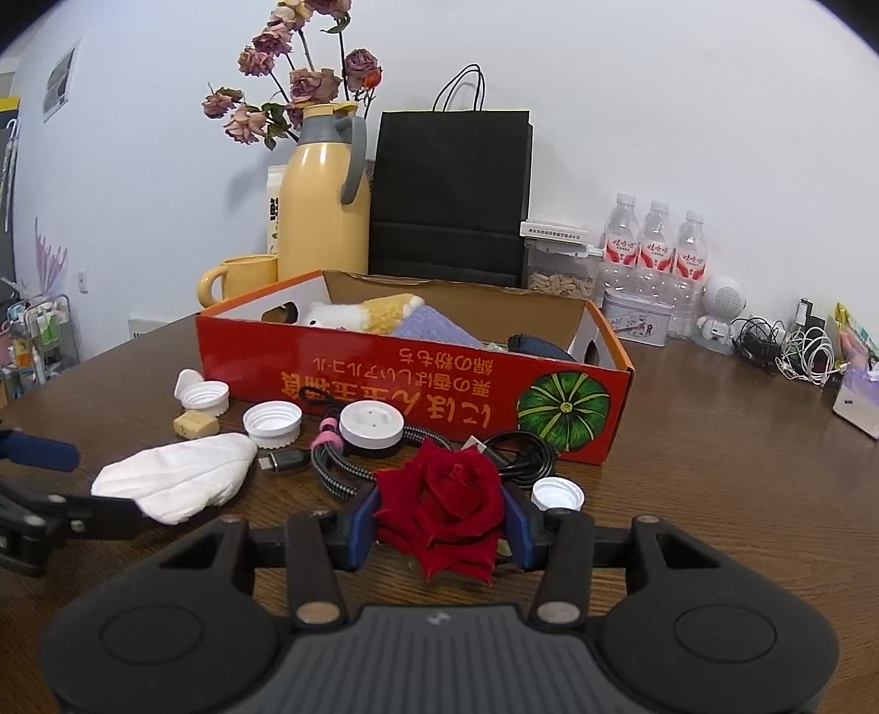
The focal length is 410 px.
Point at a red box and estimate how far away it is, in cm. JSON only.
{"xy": [459, 392], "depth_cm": 25.9}
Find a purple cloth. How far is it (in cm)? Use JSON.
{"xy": [426, 323], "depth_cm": 38.1}
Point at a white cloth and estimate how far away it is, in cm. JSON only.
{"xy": [172, 481], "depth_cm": 18.6}
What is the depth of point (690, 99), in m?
0.47
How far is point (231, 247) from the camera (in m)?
0.85
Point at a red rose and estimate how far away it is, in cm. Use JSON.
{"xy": [440, 514], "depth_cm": 12.6}
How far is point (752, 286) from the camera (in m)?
0.57
